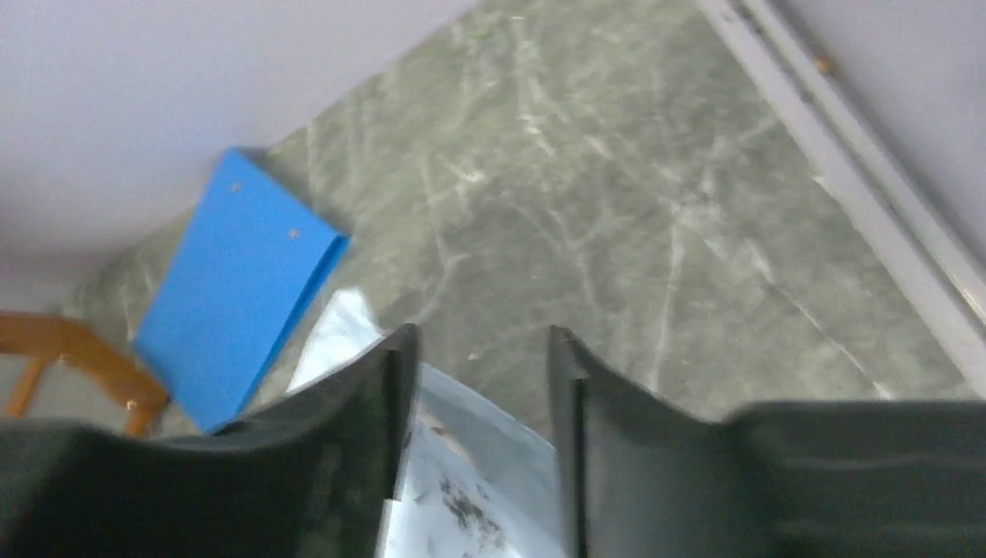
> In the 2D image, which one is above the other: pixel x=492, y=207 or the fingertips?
pixel x=492, y=207
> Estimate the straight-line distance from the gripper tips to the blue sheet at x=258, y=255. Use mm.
approx 367 millimeters
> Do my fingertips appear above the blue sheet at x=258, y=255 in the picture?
no
